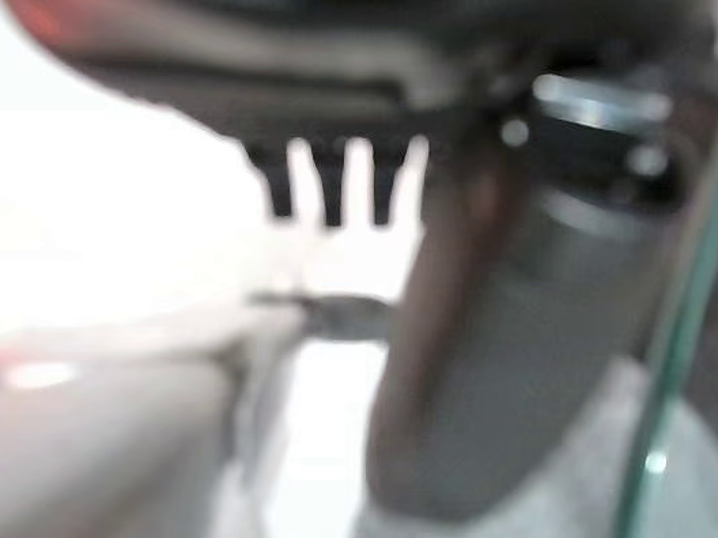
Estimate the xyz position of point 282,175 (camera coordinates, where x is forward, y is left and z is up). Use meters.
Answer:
(0.142, 0.027, 0.032)

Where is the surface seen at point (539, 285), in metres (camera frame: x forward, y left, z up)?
(0.052, -0.023, -0.002)

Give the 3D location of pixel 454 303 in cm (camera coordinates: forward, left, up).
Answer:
(6.1, -1.4, -0.5)

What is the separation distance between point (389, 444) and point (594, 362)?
0.137ft

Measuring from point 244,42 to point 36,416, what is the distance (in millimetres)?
96

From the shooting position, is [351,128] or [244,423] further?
[244,423]

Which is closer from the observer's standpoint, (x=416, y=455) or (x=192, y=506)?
(x=416, y=455)

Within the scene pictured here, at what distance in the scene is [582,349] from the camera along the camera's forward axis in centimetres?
5.7

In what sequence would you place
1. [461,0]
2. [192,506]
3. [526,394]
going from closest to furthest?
[461,0] → [526,394] → [192,506]

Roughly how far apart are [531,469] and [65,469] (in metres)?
0.093

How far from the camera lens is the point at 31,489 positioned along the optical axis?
81mm

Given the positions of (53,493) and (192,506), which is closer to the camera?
(53,493)

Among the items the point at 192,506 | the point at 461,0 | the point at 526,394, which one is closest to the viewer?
the point at 461,0

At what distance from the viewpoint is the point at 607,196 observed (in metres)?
0.048

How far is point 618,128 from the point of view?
0.050 m

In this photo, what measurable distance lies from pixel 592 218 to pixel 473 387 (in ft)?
0.105

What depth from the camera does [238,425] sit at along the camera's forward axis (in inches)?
6.02

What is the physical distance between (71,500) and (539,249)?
0.104 m

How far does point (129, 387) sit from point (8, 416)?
0.091ft

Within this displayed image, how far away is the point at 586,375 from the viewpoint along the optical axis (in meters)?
0.059

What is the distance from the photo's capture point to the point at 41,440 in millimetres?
89

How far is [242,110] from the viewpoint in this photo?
0.200 feet

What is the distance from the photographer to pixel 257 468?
0.184 m
